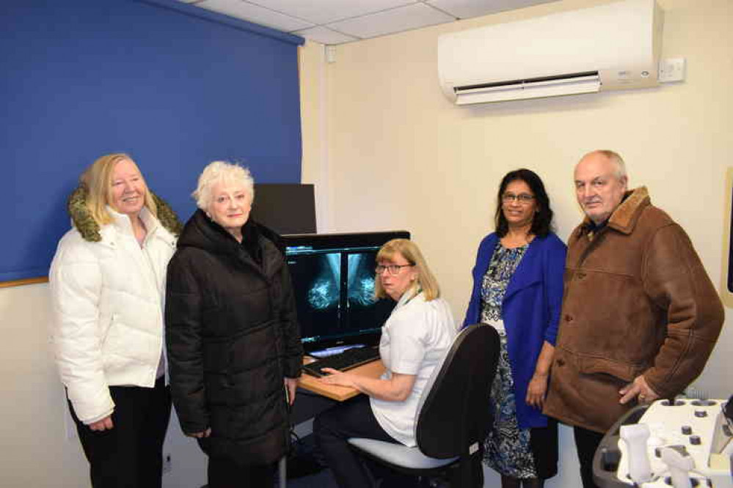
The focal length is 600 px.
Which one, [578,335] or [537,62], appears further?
[537,62]

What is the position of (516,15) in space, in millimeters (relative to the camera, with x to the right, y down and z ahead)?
(688, -1051, 2756)

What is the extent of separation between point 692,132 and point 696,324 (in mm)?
998

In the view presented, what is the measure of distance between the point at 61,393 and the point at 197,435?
0.82 m

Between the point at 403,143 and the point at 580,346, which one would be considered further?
the point at 403,143

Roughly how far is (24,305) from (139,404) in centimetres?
66

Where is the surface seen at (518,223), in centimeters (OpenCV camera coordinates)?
(62, -8, 246)

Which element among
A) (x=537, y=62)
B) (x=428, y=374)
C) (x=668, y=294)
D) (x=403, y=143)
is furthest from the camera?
(x=403, y=143)

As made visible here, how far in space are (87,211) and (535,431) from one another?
184 centimetres

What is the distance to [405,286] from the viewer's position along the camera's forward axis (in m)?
2.19

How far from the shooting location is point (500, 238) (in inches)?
99.5

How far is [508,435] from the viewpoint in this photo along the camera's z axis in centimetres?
240

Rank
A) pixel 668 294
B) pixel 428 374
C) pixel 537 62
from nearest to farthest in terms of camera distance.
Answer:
pixel 668 294 < pixel 428 374 < pixel 537 62

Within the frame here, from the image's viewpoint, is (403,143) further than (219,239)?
Yes

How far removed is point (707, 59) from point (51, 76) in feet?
8.24

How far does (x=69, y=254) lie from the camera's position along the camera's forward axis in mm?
1878

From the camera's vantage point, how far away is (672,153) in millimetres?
2416

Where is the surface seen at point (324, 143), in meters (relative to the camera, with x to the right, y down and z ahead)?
(-0.25, -0.59, 3.54)

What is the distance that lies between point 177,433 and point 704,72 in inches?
107

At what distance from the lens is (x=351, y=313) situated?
2.67 meters

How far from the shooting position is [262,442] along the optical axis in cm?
193

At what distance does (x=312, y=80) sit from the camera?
3.43 meters

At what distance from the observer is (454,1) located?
2.62 meters
